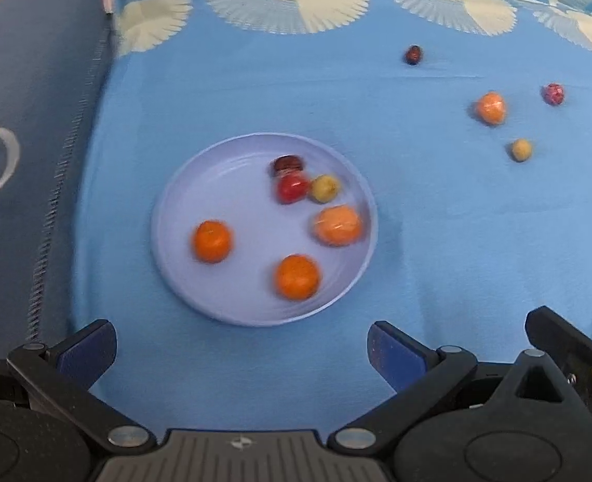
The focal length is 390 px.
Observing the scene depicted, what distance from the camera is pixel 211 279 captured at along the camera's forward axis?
32.7 centimetres

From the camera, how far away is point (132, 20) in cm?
51.6

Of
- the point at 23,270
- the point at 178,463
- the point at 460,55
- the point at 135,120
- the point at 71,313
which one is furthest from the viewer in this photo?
the point at 460,55

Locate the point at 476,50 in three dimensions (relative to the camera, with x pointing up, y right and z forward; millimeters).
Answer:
(283, 285, 492)

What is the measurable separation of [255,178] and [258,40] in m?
0.255

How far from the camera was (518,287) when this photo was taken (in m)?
0.327

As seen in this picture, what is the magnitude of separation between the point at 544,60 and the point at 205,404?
679 millimetres

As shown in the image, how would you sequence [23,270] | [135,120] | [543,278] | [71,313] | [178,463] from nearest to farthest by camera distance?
[178,463], [23,270], [71,313], [543,278], [135,120]

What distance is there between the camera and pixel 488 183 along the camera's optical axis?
15.04 inches

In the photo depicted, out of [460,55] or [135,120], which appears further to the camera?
[460,55]

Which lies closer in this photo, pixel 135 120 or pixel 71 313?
pixel 71 313

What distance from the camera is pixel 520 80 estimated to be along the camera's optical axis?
466mm

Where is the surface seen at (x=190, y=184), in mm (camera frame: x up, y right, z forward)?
(55, -102, 365)

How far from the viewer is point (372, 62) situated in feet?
1.552

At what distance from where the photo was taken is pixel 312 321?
12.37 inches

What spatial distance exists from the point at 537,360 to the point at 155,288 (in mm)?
304

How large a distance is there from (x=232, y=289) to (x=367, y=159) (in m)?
0.196

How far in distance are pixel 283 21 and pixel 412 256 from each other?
0.405 meters

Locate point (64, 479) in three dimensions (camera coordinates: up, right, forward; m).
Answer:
(-0.038, -0.034, 0.043)

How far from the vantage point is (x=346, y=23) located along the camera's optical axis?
1.691 ft

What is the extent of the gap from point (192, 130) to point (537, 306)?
16.28 inches

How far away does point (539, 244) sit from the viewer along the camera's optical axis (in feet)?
1.141

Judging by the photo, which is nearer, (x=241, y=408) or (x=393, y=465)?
(x=393, y=465)
